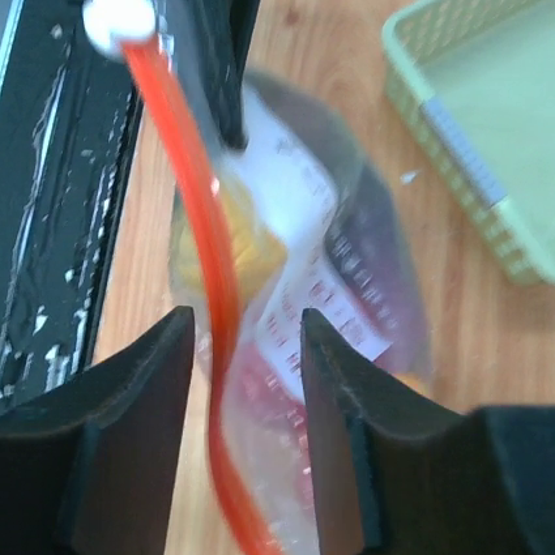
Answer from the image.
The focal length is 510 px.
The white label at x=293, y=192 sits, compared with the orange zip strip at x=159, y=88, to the right in the photo.
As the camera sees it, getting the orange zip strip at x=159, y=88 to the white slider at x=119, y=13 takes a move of 8 mm left, 15 mm up and 8 mm back.
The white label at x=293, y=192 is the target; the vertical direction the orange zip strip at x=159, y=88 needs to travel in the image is down.
